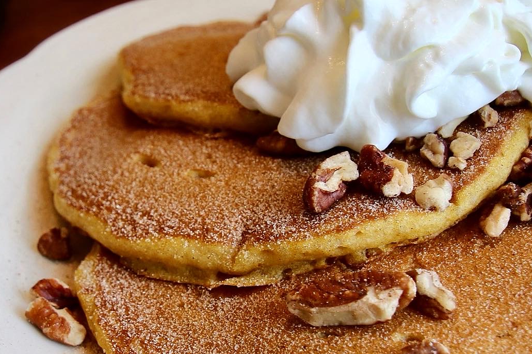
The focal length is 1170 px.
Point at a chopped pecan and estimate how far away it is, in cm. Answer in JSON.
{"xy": [351, 298], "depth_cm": 22.8}
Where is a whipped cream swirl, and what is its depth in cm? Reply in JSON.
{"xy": [379, 37], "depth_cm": 24.7}
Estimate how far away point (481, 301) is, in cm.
23.3
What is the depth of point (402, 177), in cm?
24.4
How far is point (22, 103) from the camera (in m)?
0.31
